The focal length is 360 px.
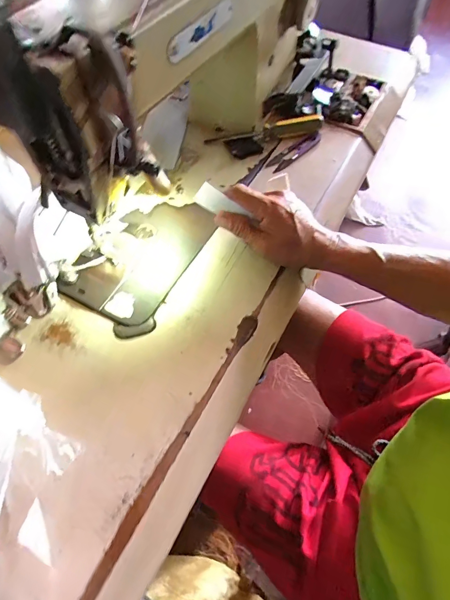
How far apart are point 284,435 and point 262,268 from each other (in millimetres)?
806

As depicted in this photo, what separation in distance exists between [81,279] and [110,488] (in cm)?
21.6

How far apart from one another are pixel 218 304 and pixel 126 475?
186mm

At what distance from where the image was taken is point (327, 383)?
0.56 meters

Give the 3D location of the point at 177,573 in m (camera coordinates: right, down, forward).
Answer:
(-0.107, 0.618, 0.822)

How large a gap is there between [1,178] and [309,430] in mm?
998

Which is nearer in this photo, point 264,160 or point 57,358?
point 57,358

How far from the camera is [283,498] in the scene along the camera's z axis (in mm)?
445

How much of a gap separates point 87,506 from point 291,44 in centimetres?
59.3

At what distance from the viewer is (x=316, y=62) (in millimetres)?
569

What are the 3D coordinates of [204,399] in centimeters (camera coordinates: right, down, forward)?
(-2.0, 9.3, 34.1)

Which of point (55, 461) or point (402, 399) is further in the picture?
point (402, 399)

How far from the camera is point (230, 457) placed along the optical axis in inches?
19.79

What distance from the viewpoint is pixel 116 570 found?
0.910 ft

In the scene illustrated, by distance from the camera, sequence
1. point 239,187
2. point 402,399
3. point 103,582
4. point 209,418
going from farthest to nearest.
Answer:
1. point 402,399
2. point 239,187
3. point 209,418
4. point 103,582

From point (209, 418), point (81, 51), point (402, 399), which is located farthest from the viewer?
point (402, 399)

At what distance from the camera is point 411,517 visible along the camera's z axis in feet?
1.12

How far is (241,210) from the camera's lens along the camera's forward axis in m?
0.39

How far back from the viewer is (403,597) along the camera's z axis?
31.1 cm

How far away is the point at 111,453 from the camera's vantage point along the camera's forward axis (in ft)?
1.02

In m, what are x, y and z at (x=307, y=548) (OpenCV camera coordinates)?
(0.093, 0.281, 0.410)

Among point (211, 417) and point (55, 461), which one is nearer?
point (55, 461)
